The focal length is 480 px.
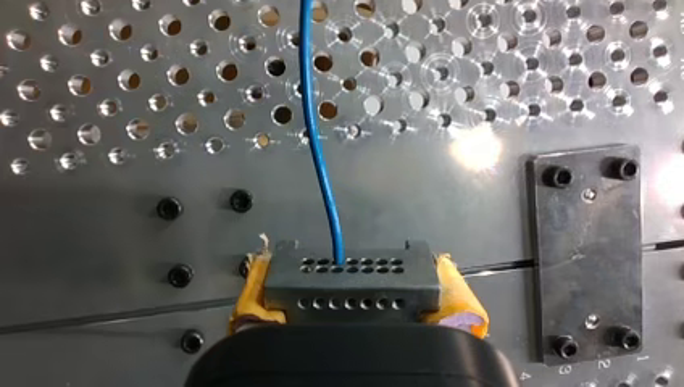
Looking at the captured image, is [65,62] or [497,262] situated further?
[497,262]

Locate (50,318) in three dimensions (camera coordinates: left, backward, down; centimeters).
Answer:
(12.8, -21.3, 4.9)

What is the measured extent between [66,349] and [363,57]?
0.598 ft

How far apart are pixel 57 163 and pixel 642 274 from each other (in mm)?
269

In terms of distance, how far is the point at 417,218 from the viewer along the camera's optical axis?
22.0 cm

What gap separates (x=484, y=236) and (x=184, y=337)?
0.14 metres

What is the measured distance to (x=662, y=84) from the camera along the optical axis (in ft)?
0.72

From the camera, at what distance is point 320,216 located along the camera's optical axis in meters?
0.22

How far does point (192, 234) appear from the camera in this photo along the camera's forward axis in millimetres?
212

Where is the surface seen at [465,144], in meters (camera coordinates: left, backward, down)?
(-0.054, -0.216, -0.028)

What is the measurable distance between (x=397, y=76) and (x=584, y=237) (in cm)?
11.2

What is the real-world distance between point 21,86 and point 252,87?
0.09m

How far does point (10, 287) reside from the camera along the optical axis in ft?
0.69

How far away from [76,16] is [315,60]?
97 millimetres

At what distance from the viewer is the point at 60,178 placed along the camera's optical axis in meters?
0.20

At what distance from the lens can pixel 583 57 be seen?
21.5 cm

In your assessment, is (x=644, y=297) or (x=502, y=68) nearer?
(x=502, y=68)

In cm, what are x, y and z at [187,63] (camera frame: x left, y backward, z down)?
(6.5, -20.2, -5.9)

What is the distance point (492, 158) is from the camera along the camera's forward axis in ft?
0.72

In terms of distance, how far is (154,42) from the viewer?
0.654 ft
